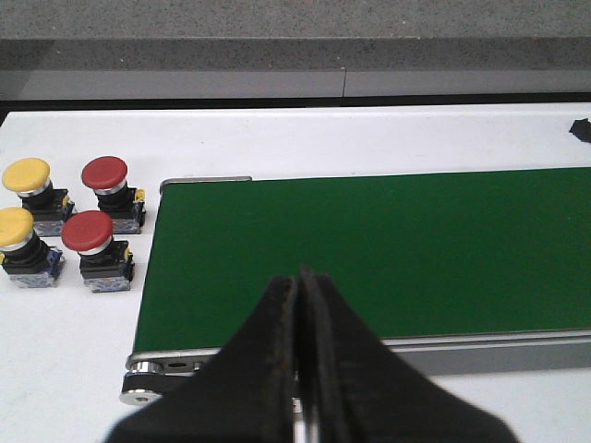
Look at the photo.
What distance is the spot at <129, 341> from the camera at? (Unit: cm) A rough figure will do. Answer: 37 cm.
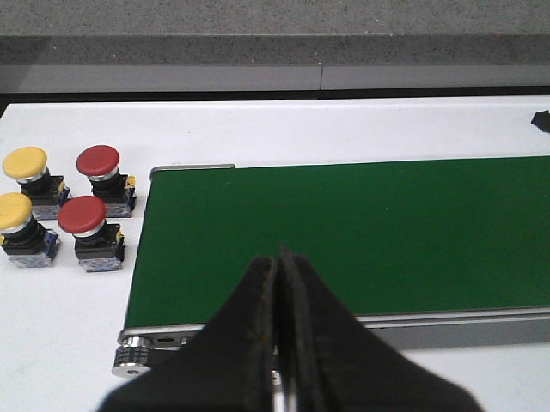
What distance is the spot at <208, 305> from the camera at? (Unit: cm) A rough figure will do. Answer: 31 cm.
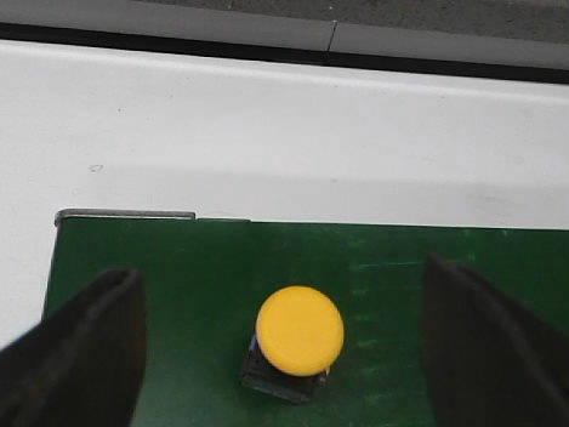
What distance is the spot at <226, 216> from the camera at? (Unit: cm) A rough figure will do. Answer: 44 cm.
